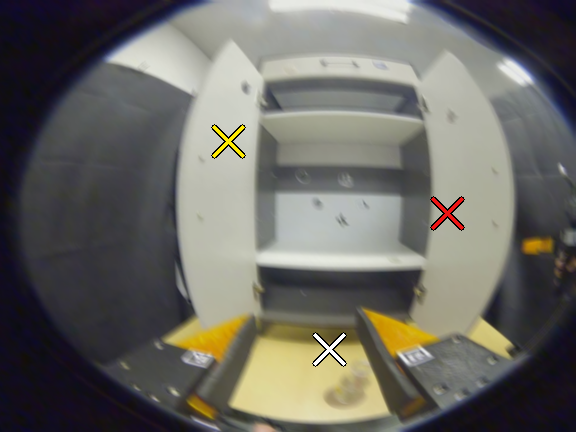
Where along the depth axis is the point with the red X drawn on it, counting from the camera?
33.8 cm
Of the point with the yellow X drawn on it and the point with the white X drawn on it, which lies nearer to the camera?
the point with the yellow X drawn on it
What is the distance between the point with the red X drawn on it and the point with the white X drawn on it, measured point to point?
57.4 cm
